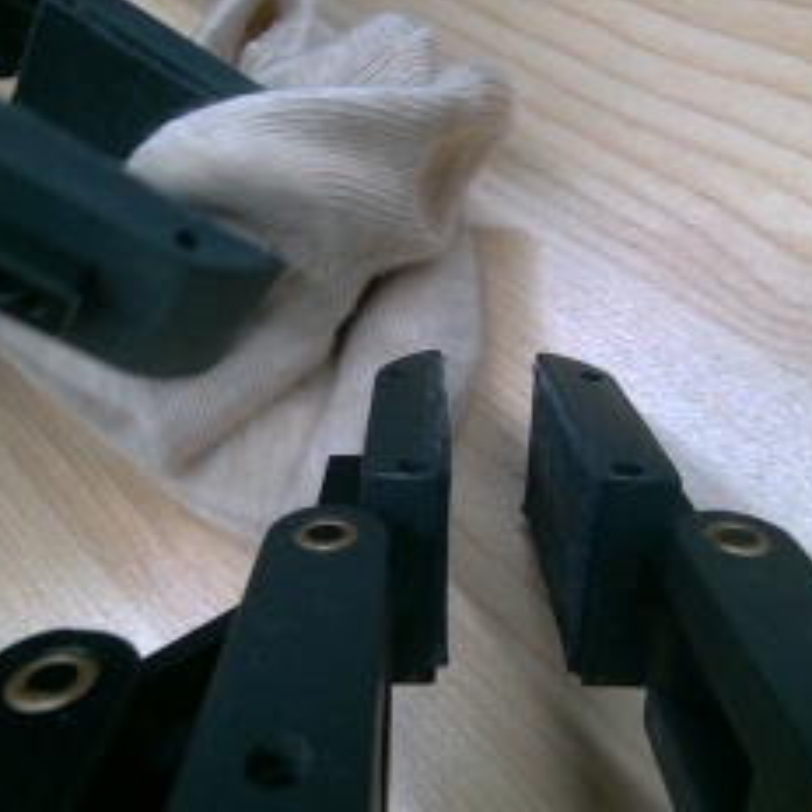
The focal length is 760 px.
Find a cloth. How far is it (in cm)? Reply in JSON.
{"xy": [330, 162], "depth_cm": 9.5}
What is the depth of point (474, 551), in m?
0.110
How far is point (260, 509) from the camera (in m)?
0.109
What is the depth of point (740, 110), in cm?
13.5
